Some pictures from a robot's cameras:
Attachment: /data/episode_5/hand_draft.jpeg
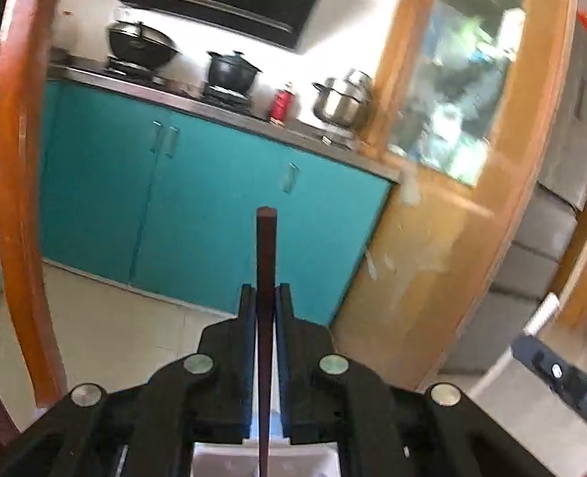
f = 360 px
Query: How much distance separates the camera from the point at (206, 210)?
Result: It's roughly 1.25 metres from the lens.
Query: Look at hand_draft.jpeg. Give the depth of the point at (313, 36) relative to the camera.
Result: About 1.53 metres.
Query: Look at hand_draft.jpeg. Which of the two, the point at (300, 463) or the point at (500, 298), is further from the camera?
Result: The point at (500, 298) is further away.
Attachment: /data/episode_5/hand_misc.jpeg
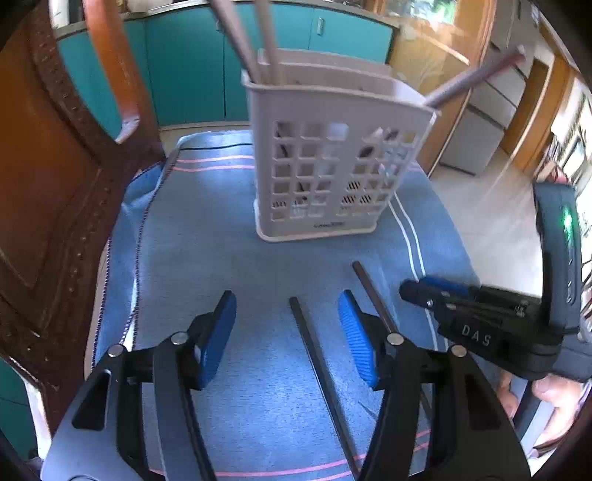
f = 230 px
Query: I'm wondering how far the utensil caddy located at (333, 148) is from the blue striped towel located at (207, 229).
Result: Looks like 0.15 metres.
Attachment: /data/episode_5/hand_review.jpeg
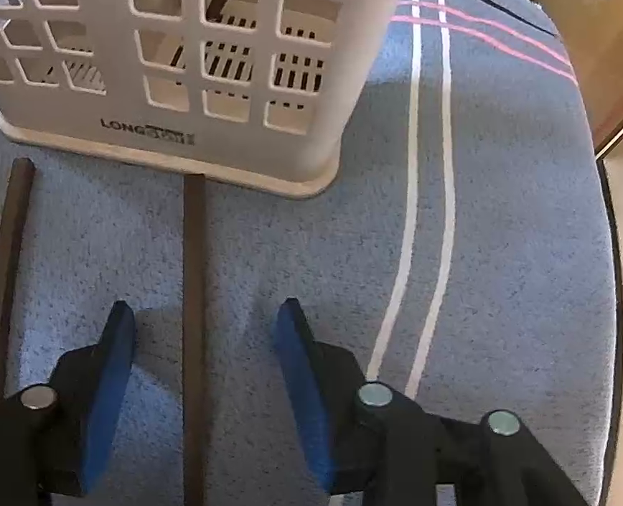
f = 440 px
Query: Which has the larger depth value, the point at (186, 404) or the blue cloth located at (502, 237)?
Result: The blue cloth located at (502, 237) is farther.
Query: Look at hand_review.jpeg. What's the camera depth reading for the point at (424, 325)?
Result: Looks like 0.13 metres.
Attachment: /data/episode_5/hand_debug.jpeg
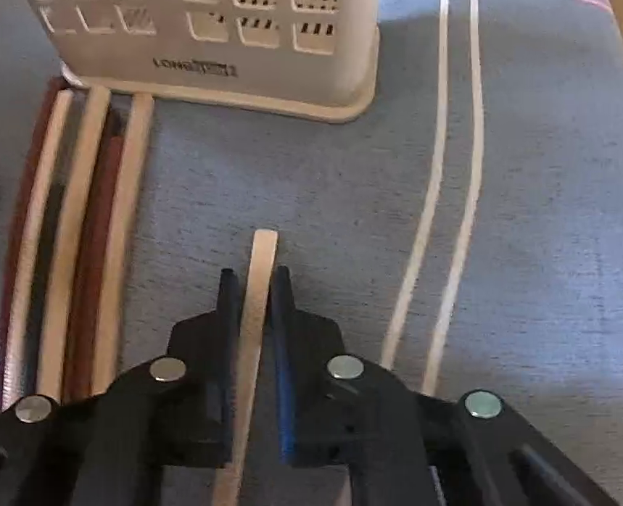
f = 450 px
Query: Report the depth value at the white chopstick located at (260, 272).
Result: Around 0.14 metres.
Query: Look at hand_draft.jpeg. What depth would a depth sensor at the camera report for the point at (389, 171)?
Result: I'd estimate 1.31 metres.
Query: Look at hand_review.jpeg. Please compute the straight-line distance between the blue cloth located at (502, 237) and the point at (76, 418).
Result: My estimate is 0.14 metres.
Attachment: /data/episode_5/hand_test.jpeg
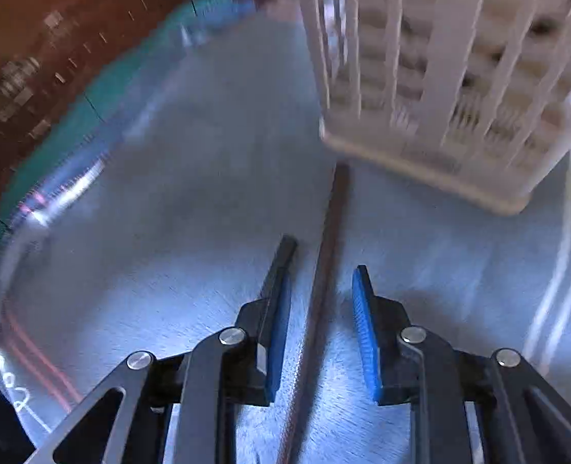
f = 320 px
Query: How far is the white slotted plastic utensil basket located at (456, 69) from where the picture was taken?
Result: The white slotted plastic utensil basket located at (456, 69) sits about 0.09 metres away.
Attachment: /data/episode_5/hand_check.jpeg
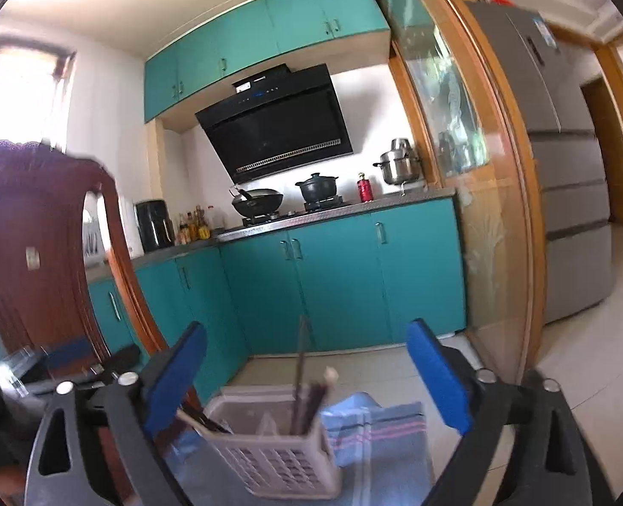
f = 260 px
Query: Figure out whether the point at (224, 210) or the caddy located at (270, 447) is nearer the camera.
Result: Looks like the caddy located at (270, 447).
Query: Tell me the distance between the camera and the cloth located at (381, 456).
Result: About 0.28 metres from the camera.
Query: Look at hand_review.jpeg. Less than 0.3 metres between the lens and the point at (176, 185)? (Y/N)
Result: Y.
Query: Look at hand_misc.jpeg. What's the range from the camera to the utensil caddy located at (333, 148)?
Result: Its depth is about 0.15 metres.
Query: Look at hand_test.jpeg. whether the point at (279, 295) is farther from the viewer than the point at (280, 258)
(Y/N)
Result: N.
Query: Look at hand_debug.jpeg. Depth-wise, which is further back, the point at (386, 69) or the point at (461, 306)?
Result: The point at (386, 69) is farther.
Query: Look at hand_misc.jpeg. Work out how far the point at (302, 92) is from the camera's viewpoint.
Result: Depth: 0.11 metres.
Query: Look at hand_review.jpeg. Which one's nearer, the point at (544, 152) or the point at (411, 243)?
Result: The point at (411, 243), it seems.
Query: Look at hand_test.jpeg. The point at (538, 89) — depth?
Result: Estimated at 0.07 metres.
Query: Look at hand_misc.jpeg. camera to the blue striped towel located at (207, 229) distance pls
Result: 0.22 metres from the camera.
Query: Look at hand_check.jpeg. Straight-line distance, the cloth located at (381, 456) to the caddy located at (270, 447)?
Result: Approximately 0.17 metres.
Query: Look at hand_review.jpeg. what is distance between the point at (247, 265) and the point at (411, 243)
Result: approx 0.05 metres
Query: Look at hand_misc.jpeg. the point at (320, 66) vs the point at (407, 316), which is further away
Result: The point at (407, 316) is further.
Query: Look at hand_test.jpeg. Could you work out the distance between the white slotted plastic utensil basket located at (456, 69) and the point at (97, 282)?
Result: About 0.21 metres, straight-line.
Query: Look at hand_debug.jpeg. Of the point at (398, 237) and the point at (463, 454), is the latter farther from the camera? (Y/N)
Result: N.
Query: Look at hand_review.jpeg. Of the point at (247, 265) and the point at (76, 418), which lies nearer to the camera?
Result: Closer: the point at (76, 418)
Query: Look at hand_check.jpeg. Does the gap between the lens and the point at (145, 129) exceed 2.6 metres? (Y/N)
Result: N.
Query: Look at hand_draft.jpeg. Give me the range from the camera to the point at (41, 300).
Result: Around 0.25 metres.
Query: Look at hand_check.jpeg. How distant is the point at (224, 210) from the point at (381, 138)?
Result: I get 1.26 metres.
